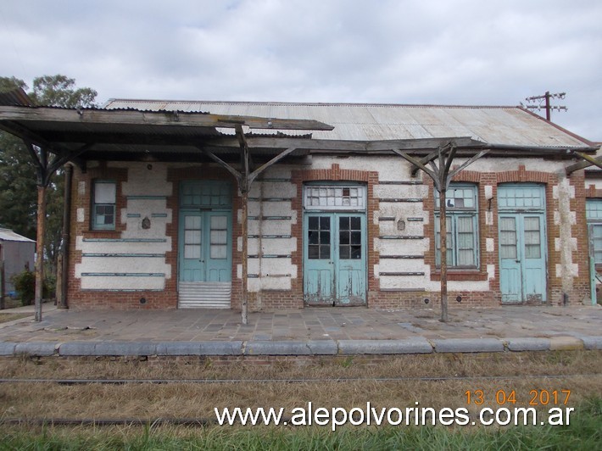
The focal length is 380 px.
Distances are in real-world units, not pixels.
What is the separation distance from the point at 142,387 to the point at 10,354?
2.43m

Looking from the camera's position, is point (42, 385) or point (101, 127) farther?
point (101, 127)

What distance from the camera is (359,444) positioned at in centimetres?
312

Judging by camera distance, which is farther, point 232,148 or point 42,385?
point 232,148

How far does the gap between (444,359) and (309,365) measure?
2.04 m

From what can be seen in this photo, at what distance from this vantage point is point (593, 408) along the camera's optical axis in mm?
3844

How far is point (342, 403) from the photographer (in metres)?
4.44

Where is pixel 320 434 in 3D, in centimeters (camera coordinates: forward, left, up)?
(341, -18, -186)

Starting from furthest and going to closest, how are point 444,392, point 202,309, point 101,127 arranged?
point 202,309 > point 101,127 > point 444,392

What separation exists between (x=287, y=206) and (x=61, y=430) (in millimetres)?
6206

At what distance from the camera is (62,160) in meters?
7.63

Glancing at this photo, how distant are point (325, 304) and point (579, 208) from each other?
687 centimetres

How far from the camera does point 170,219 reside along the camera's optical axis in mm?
8961

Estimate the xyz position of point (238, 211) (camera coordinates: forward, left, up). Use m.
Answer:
(8.99, 1.46, 0.33)

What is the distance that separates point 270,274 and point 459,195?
5109 millimetres

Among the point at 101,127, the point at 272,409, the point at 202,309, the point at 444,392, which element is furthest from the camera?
the point at 202,309

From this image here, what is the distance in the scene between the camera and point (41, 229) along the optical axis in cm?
742

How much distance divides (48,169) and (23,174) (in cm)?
2142

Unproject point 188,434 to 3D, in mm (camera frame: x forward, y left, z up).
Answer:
(3523, 1032, -1920)

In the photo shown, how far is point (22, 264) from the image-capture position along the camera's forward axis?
664 inches

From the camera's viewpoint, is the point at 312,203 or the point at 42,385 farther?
the point at 312,203

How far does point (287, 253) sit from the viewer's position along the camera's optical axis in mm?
8984

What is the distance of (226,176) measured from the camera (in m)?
9.08
